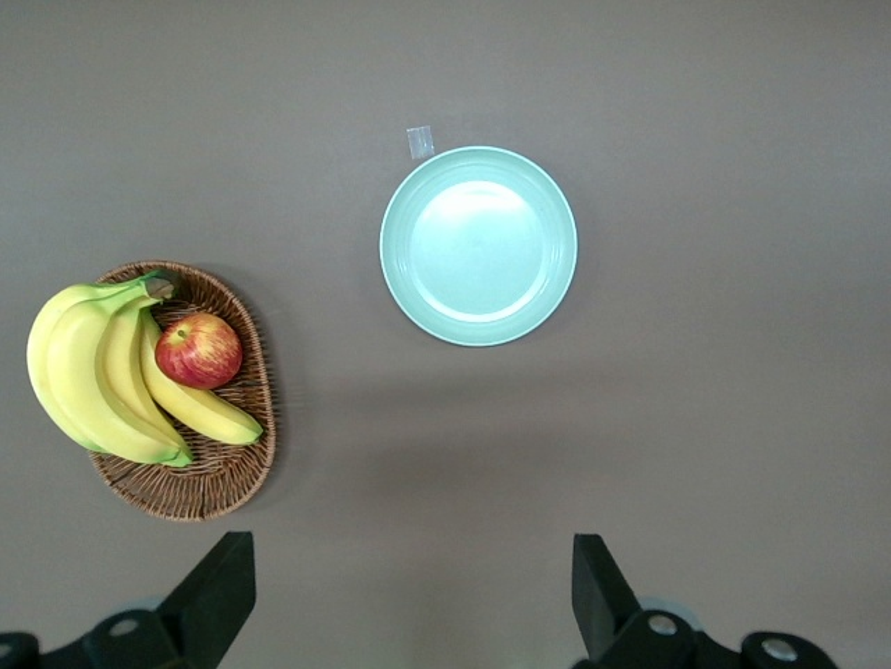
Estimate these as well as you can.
Operator: In image terms, is the red-yellow apple left of the end effector?
Robot: yes
Operator: In image terms, is the mint-green plate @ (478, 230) left of the end effector?
Robot: no
Operator: Determine, in the wrist camera frame, whether the TCP must shift up or down to point straight at the red-yellow apple.
Robot: up
Operator: would 63 cm of forward travel leave the gripper short of the red-yellow apple
Robot: no
Operator: Up or down relative to the camera picture to get the arm pointing at the mint-green plate?
Robot: up
